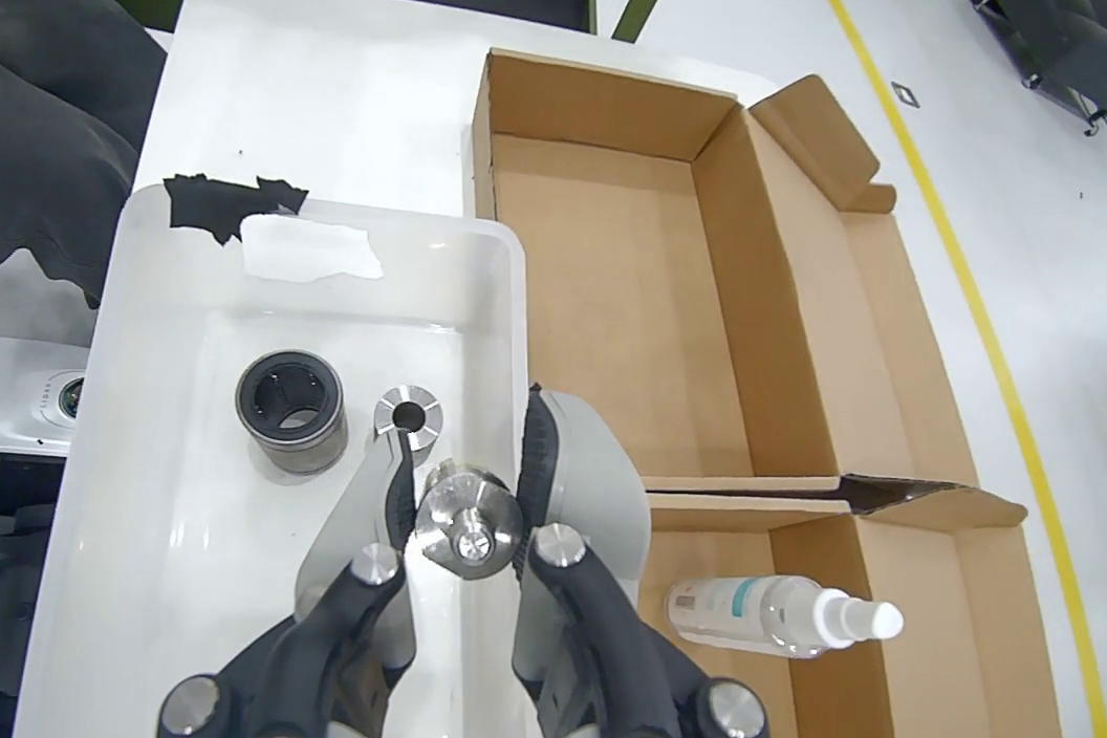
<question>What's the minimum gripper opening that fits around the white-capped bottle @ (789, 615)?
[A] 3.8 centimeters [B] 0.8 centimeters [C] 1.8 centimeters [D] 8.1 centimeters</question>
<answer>A</answer>
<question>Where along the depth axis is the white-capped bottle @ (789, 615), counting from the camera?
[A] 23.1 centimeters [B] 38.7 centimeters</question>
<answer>A</answer>
